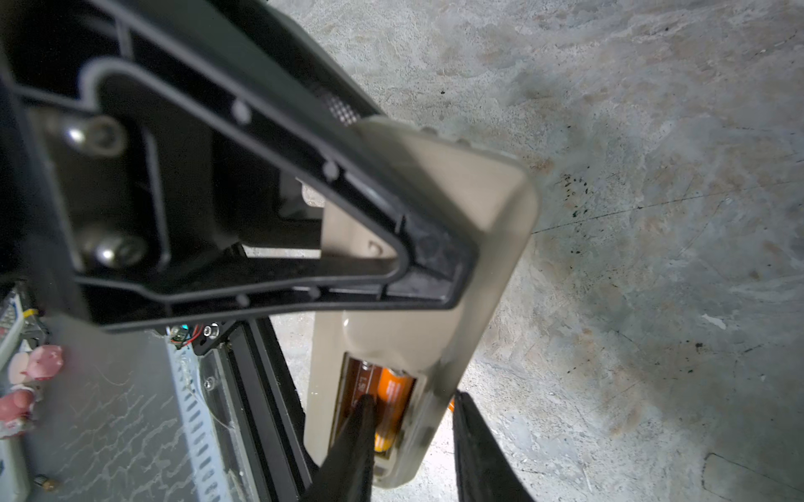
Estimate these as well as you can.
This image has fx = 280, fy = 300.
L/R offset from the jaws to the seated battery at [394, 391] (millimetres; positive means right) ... -5
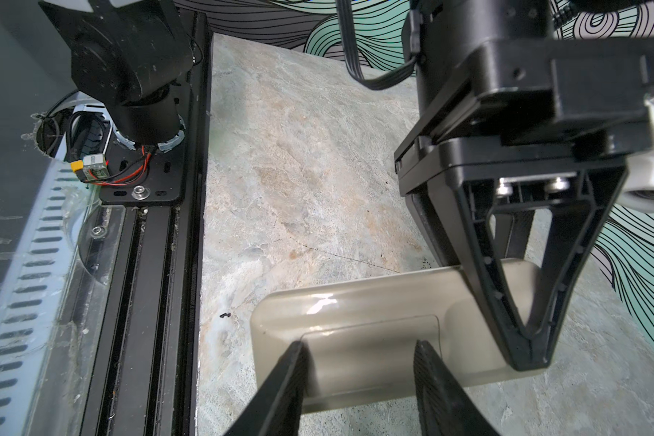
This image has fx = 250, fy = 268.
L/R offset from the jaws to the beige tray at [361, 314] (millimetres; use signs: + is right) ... 3
